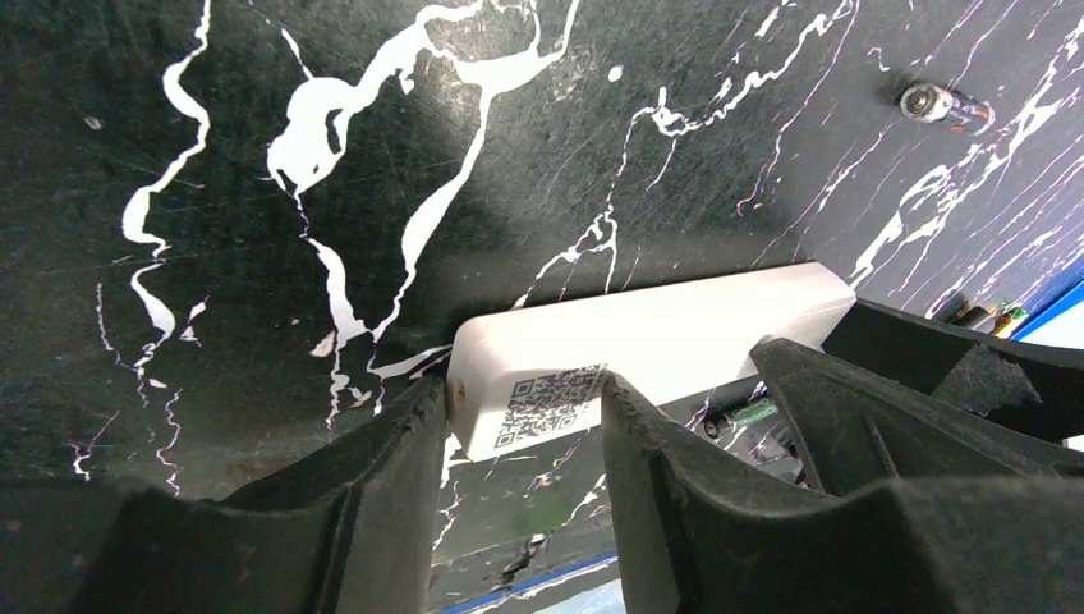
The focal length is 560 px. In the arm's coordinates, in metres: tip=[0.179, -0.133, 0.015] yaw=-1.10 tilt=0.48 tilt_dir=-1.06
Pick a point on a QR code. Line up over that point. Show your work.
QR code: pixel (551, 397)
Where the gripper would land: (523, 378)
Error right in the picture ≈ 0.003 m
Error up in the picture ≈ 0.005 m (measured parallel to the ground, though from here the point appears below the landing spot)
Picture right, in the arm's axes = (cos(yaw), sin(yaw)) = (cos(-1.10), sin(-1.10)) = (0.454, -0.891)
Picture up, in the arm's axes = (-sin(yaw), cos(yaw)) = (0.891, 0.454)
Move = error right * picture right + error up * picture up = 0.003 * (0.454, -0.891) + 0.005 * (0.891, 0.454) = (0.006, 0.000) m
New position = tip + move = (0.179, -0.133) + (0.006, 0.000) = (0.185, -0.133) m
Distance to move = sqrt(0.006^2 + 0.000^2) = 0.006 m
Lined up to begin with (within 0.02 m)? 0.006 < 0.02, so yes
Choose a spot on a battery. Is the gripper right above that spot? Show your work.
Battery: pixel (931, 102)
Where the gripper would land: (523, 378)
Error right in the picture ≈ 0.128 m
Error up in the picture ≈ 0.048 m
Picture right, in the arm's axes = (cos(yaw), sin(yaw)) = (cos(-1.10), sin(-1.10)) = (0.454, -0.891)
Picture up, in the arm's axes = (-sin(yaw), cos(yaw)) = (0.891, 0.454)
Move = error right * picture right + error up * picture up = 0.128 * (0.454, -0.891) + 0.048 * (0.891, 0.454) = (0.101, -0.092) m
New position = tip + move = (0.179, -0.133) + (0.101, -0.092) = (0.280, -0.225) m
Distance to move = sqrt(0.101^2 + (-0.092)^2) = 0.137 m
Lined up (within 0.02 m)? 0.137 >= 0.02, so no
